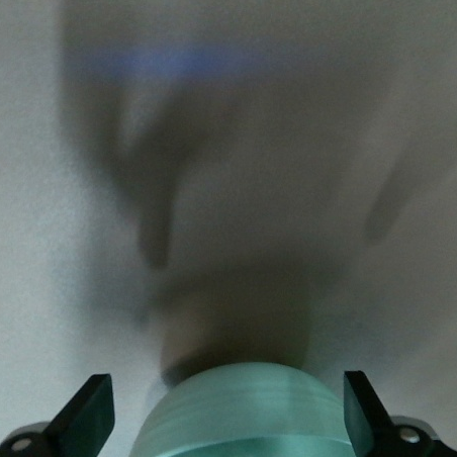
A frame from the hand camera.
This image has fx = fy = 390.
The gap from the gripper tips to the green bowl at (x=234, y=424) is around two centimetres.
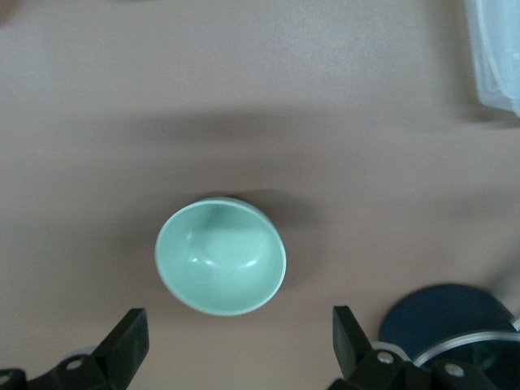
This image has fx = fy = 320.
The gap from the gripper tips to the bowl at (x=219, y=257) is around twenty-two centimetres.
